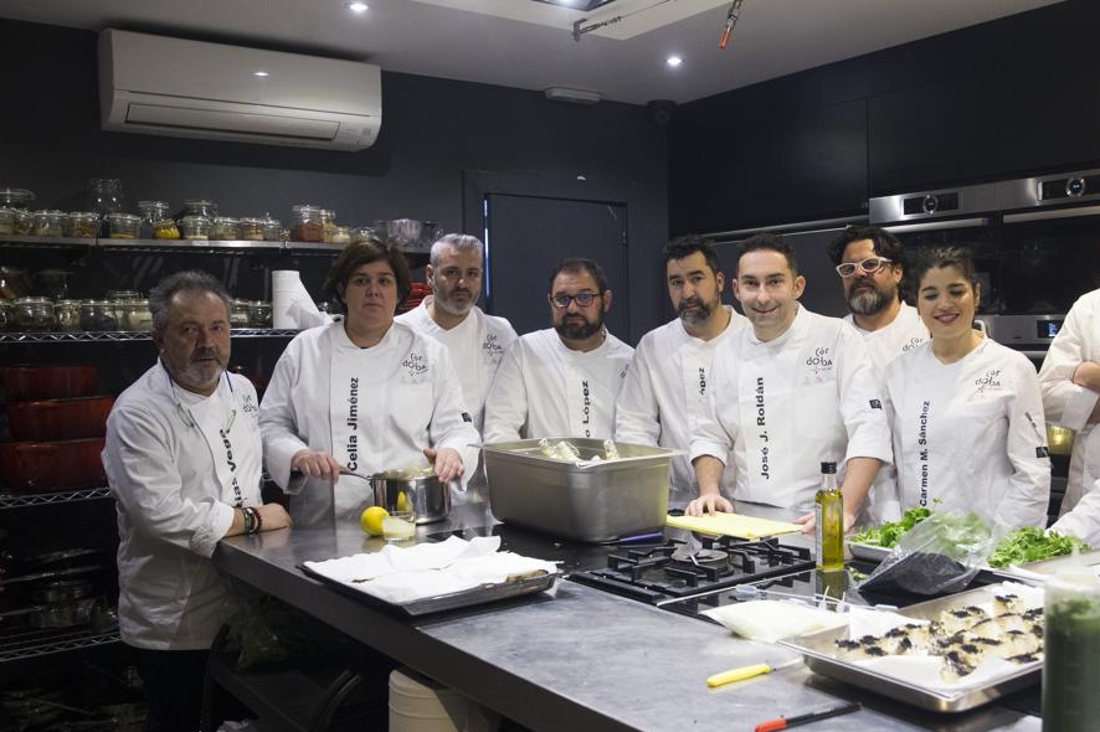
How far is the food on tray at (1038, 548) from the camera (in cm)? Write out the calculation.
Edge pixels: (988, 563), (1082, 543)
Physical size ~ 19.5 cm
Size in pixels = sqrt((1082 - 988)**2 + (563 - 543)**2) = 96 px
Focal length ~ 1070 px
Depth = focal length * physical size / size in pixels = 1070 * 19.5 / 96 = 217.3 cm
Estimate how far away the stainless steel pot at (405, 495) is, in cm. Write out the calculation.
Edge pixels: (372, 498), (451, 498)
Physical size ~ 21.2 cm
Size in pixels = 451 - 372 = 79 px
Depth = focal length * physical size / size in pixels = 1070 * 21.2 / 79 = 287.1 cm
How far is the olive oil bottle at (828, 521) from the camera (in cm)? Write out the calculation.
Edge pixels: (827, 460), (831, 570)
Physical size ~ 21.1 cm
Size in pixels = sqrt((831 - 827)**2 + (570 - 460)**2) = 110 px
Depth = focal length * physical size / size in pixels = 1070 * 21.1 / 110 = 205.2 cm
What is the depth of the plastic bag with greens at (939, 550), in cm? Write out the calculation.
Edge pixels: (859, 590), (1003, 532)
Physical size ~ 28.4 cm
Size in pixels = sqrt((1003 - 859)**2 + (590 - 532)**2) = 155 px
Depth = focal length * physical size / size in pixels = 1070 * 28.4 / 155 = 196.1 cm
